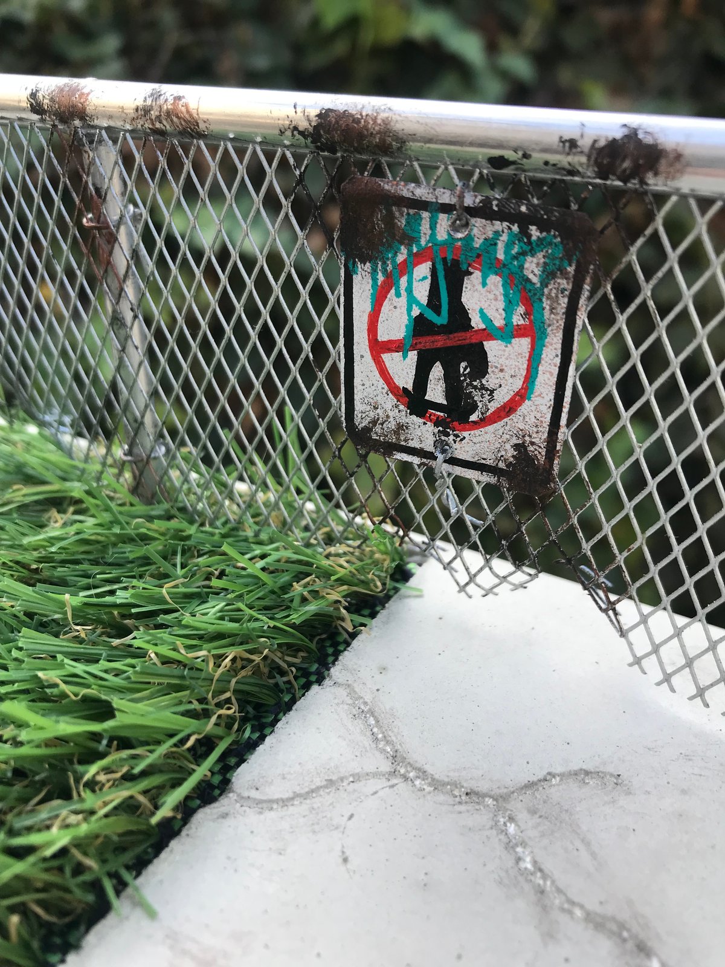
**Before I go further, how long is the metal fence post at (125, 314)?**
I'd put the metal fence post at (125, 314) at 7.0 cm.

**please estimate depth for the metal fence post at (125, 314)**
The camera is 19.8 cm from the metal fence post at (125, 314).

